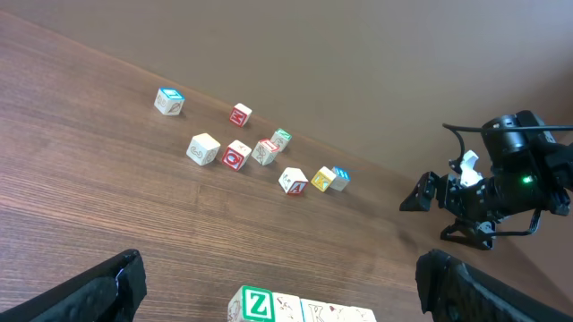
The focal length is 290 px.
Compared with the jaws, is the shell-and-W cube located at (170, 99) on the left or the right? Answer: The lateral correction needed for the shell-and-W cube located at (170, 99) is to the left.
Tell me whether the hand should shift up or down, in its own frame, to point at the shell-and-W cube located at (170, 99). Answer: In the end effector's frame, pointing straight at the shell-and-W cube located at (170, 99) requires the gripper to move down.
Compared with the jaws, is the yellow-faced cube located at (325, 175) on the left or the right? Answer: The lateral correction needed for the yellow-faced cube located at (325, 175) is to the right.
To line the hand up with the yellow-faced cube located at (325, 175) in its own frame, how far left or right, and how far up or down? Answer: To center the yellow-faced cube located at (325, 175) on the tool axis, the gripper moves 66 millimetres to the right and 173 millimetres down.
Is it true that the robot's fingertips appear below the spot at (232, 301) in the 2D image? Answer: No.
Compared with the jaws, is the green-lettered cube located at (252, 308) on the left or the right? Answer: The lateral correction needed for the green-lettered cube located at (252, 308) is to the left.
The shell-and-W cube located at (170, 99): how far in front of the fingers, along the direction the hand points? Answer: The fingertips would come level with the shell-and-W cube located at (170, 99) after a forward move of 370 millimetres.
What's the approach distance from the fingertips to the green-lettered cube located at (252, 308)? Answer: The fingertips would come level with the green-lettered cube located at (252, 308) after a forward move of 89 millimetres.
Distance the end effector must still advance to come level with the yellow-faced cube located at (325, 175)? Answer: Measured along the approach axis, the fingertips are short of the yellow-faced cube located at (325, 175) by 376 millimetres.
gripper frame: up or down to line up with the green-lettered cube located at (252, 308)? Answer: To aim directly at the green-lettered cube located at (252, 308), the end effector must shift, in its own frame, down.
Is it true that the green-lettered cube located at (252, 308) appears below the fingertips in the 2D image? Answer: Yes.
